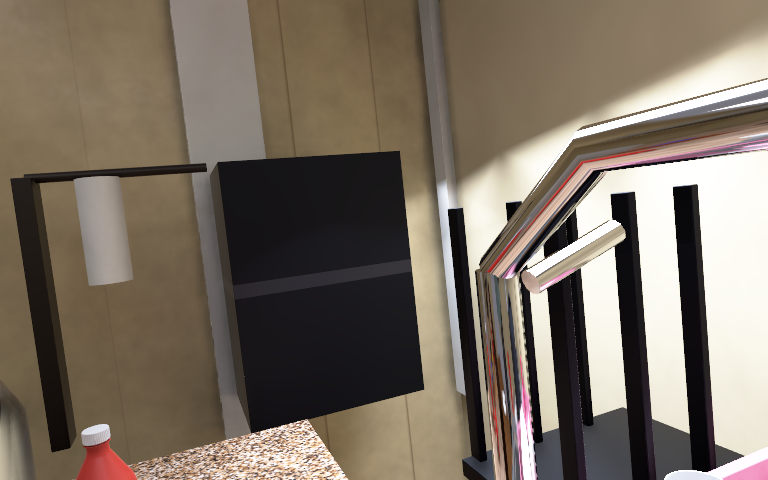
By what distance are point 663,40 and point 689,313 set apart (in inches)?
24.37

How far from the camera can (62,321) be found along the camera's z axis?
1.525 meters

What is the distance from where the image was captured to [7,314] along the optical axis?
1.473 m

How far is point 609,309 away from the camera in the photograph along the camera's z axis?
50.11 inches

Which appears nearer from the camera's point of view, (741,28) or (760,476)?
(760,476)

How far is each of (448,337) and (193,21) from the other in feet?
4.683

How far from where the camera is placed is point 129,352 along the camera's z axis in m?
1.595

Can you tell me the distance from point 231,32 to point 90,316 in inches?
38.55

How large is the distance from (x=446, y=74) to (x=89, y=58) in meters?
1.164

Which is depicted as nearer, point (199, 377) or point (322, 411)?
point (322, 411)

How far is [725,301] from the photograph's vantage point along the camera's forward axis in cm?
99.6

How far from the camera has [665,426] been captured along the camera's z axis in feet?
3.064

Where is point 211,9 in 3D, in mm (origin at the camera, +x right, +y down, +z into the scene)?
(-533, -713, 1572)

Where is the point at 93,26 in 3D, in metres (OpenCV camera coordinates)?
(-0.880, -0.647, 1.541)

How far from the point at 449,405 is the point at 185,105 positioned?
1459 mm

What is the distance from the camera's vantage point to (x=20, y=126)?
58.13 inches

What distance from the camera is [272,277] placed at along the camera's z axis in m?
1.321

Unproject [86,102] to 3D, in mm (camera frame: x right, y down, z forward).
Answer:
(-900, -416, 1538)

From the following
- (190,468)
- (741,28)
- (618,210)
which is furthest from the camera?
(190,468)

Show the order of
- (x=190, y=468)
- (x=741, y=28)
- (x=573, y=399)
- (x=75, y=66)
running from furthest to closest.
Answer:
1. (x=75, y=66)
2. (x=190, y=468)
3. (x=741, y=28)
4. (x=573, y=399)

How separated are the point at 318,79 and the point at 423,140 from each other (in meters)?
0.456

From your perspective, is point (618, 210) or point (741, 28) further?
point (741, 28)

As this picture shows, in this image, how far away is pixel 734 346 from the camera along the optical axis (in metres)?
0.990
